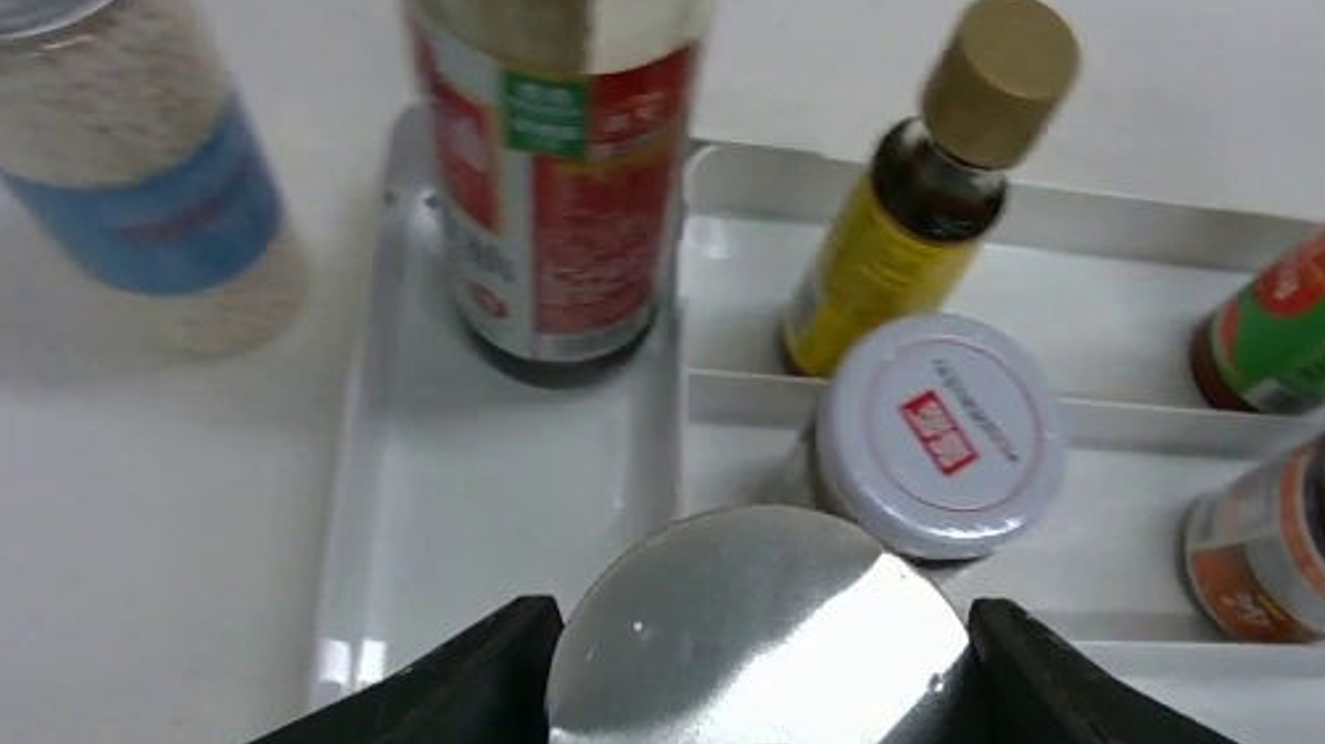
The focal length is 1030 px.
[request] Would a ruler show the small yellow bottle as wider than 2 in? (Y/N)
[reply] N
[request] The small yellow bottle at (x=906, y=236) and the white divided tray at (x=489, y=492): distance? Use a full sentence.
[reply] The vector from the small yellow bottle at (x=906, y=236) to the white divided tray at (x=489, y=492) has a length of 5.9 in.
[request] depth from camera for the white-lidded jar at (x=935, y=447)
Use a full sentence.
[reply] The camera is separated from the white-lidded jar at (x=935, y=447) by 9.7 in.
